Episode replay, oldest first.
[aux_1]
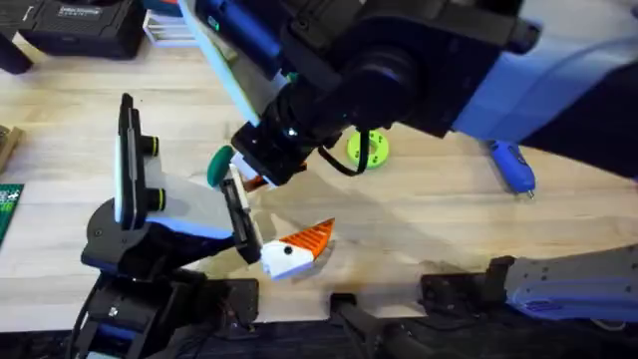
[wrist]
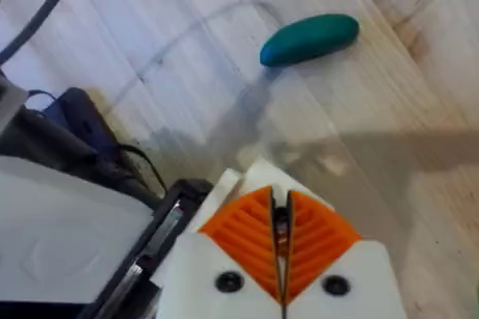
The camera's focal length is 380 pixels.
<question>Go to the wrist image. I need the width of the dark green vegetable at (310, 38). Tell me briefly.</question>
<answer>About 3.5cm.</answer>
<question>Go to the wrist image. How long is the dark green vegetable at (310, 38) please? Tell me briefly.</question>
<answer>I'd put the dark green vegetable at (310, 38) at 9.1cm.</answer>
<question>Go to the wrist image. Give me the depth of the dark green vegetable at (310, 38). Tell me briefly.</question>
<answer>About 32.8cm from the camera.</answer>
